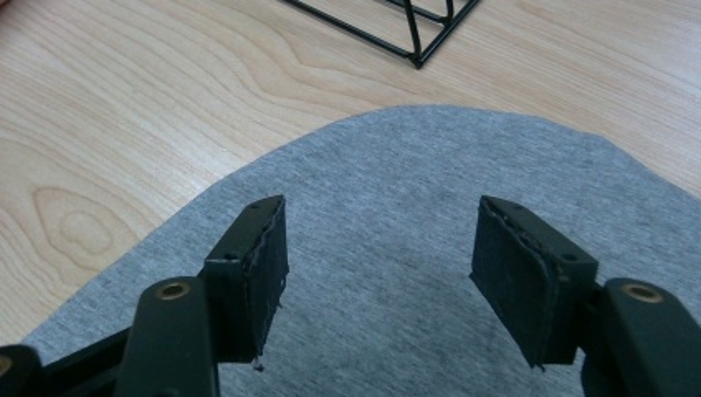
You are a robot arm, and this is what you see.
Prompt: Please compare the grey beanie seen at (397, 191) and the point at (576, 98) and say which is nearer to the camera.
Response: the grey beanie seen at (397, 191)

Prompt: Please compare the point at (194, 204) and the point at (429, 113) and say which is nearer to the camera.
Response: the point at (194, 204)

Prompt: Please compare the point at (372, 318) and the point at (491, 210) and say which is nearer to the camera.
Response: the point at (491, 210)

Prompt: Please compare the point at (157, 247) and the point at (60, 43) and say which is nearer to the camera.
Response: the point at (157, 247)

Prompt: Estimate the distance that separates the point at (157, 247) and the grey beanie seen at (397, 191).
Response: 9.1 cm

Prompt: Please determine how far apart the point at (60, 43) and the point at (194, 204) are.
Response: 13.5 cm

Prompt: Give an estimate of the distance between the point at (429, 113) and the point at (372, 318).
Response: 9.1 cm

